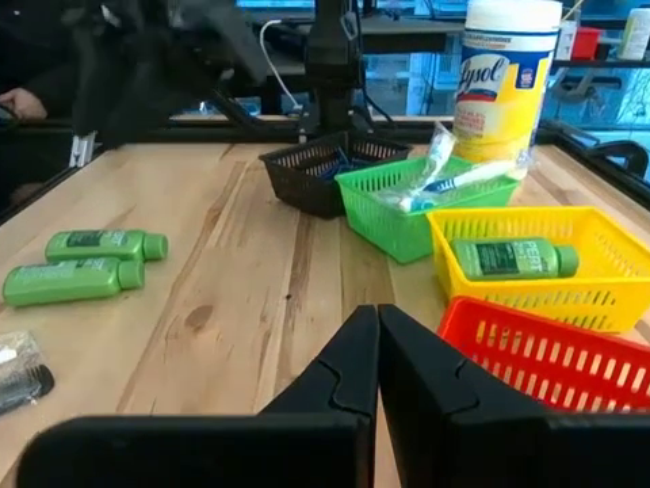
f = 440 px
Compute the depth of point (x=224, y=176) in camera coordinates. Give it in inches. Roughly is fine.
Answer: About 24 inches.
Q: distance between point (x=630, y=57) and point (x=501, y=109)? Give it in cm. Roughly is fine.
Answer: About 258 centimetres, straight-line.
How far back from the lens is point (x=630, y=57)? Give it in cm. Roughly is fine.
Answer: Depth: 242 centimetres.
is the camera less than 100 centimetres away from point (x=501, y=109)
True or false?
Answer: true
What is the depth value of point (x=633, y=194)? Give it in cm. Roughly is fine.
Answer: 54 centimetres.
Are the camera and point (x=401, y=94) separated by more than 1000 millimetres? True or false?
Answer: true
